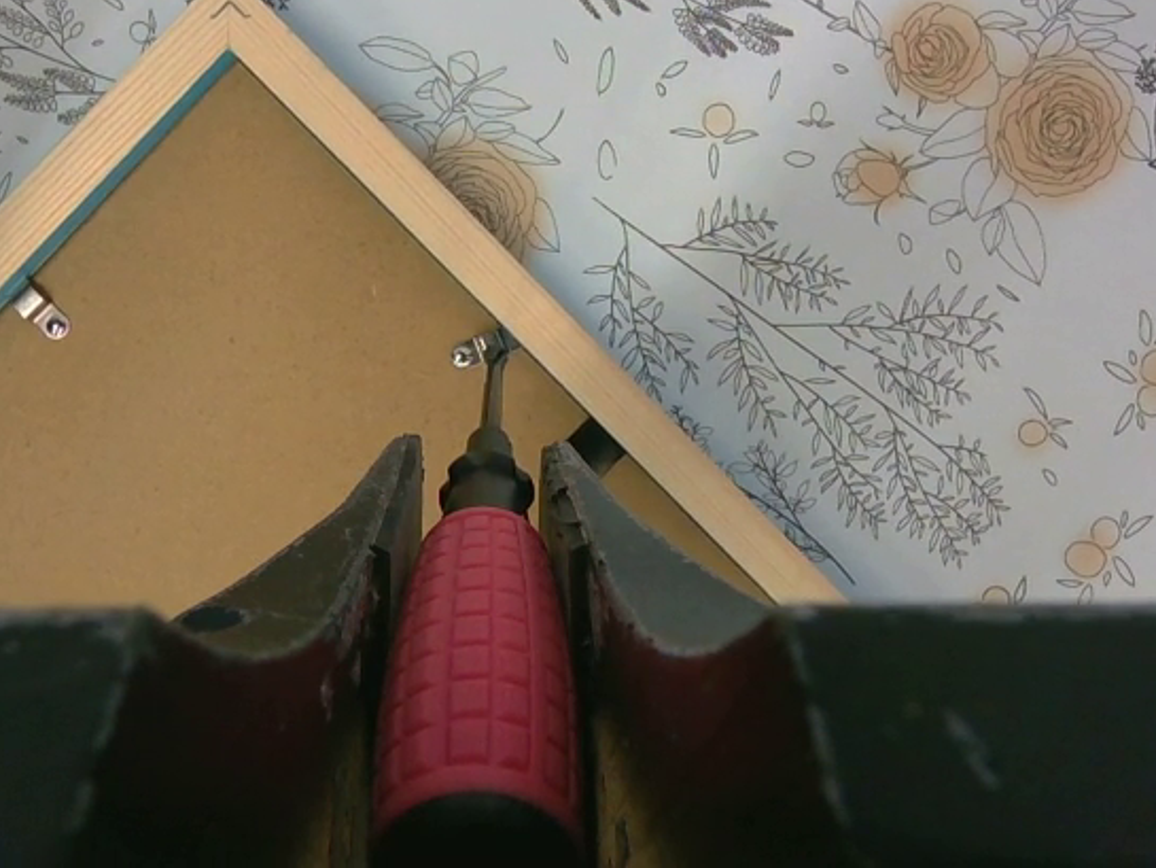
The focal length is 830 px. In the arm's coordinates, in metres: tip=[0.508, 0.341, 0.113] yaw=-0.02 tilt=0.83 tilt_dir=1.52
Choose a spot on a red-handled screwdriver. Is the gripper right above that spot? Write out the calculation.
Red-handled screwdriver: pixel (476, 756)
Spot straight below the gripper: (480, 459)
Error right in the image ≈ -0.002 m
Error up in the image ≈ -0.016 m
Image right, in the arm's axes = (cos(yaw), sin(yaw)) = (cos(-0.02), sin(-0.02)) = (1.000, -0.020)
Image up, in the arm's axes = (-sin(yaw), cos(yaw)) = (0.020, 1.000)
Move = error right · image right + error up · image up = -0.002 · (1.000, -0.020) + (-0.016) · (0.020, 1.000) = (-0.002, -0.016) m
New position = tip + move = (0.508, 0.341) + (-0.002, -0.016) = (0.506, 0.325) m
Distance to move = √((-0.002)² + (-0.016)²) = 0.016 m
Lined up (within 0.02 m)? 0.016 < 0.02, so yes
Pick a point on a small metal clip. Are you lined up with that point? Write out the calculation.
Small metal clip: pixel (32, 304)
Spot straight below the gripper: (480, 459)
Error right in the image ≈ -0.120 m
Error up in the image ≈ 0.031 m
Image right, in the arm's axes = (cos(yaw), sin(yaw)) = (cos(-0.02), sin(-0.02)) = (1.000, -0.020)
Image up, in the arm's axes = (-sin(yaw), cos(yaw)) = (0.020, 1.000)
Move = error right · image right + error up · image up = -0.120 · (1.000, -0.020) + 0.031 · (0.020, 1.000) = (-0.119, 0.033) m
New position = tip + move = (0.508, 0.341) + (-0.119, 0.033) = (0.389, 0.374) m
Distance to move = √((-0.119)² + 0.033²) = 0.123 m
Lined up (within 0.02 m)? 0.123 ≥ 0.02, so no
